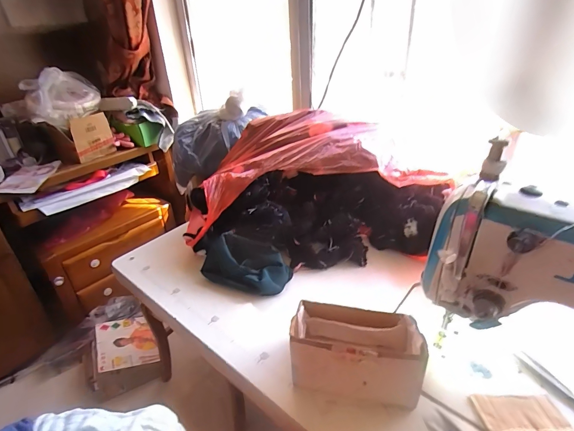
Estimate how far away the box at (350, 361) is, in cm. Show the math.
Endpoints: (289, 338), (427, 363)
Physical span ≈ 16.2 cm
Span in the image = sqrt((427 - 289)^2 + (363 - 338)^2) = 140 px
Focal length ≈ 330 px
Depth = focal length * physical span / span in the image = 330 * 16.2 / 140 = 38.2 cm
